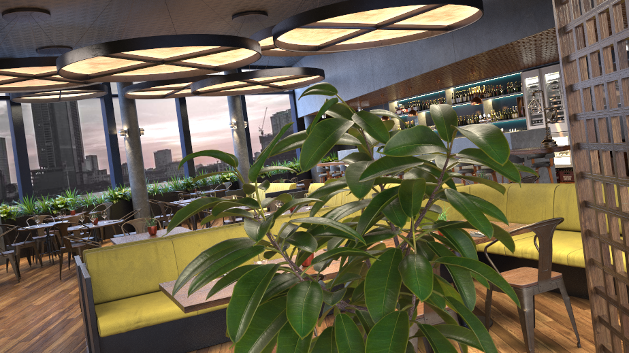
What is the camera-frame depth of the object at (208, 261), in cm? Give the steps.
Opposite edges: (220, 253), (199, 274)
Real span across the view: about 20.0 cm
Span in the image = sqrt((220 - 199)^2 + (274 - 253)^2) = 30 px
Focal length: about 600 px
Distance from the camera = focal length * real span / span in the image = 600 * 20.0 / 30 = 400.0 cm
